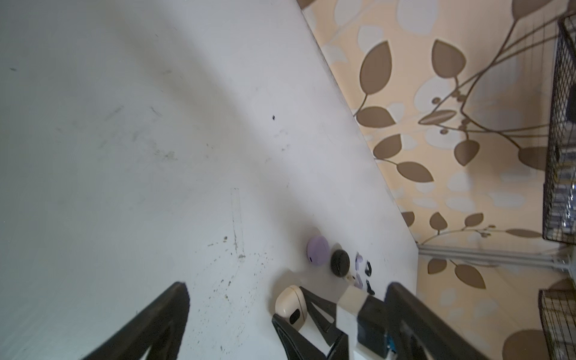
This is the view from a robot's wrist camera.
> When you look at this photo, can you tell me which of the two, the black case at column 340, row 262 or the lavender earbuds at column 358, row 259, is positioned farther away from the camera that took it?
The lavender earbuds
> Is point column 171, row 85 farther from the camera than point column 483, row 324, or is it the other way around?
Point column 483, row 324
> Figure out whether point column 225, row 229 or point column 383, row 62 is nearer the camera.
Point column 225, row 229
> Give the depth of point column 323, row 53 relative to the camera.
Approx. 49.7 centimetres
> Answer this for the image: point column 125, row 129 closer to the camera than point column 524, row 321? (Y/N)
Y
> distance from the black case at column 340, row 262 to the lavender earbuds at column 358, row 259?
Approx. 11.0 centimetres
